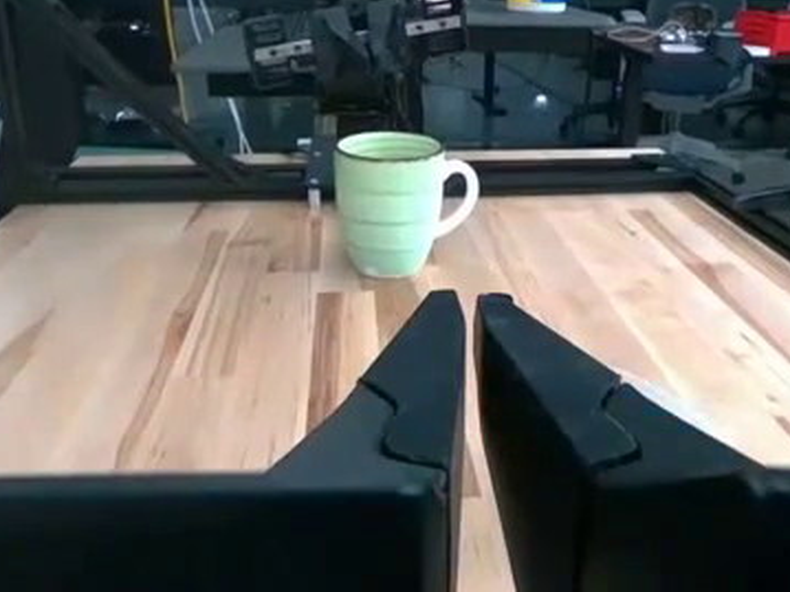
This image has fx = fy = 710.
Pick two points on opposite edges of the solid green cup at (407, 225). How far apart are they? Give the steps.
True span ≈ 12.0 cm
Endpoints: (407, 135), (407, 276)
Span in the image = 276 − 135 = 141 px
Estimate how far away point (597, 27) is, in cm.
135.0
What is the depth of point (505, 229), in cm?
68.3
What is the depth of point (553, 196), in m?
0.78
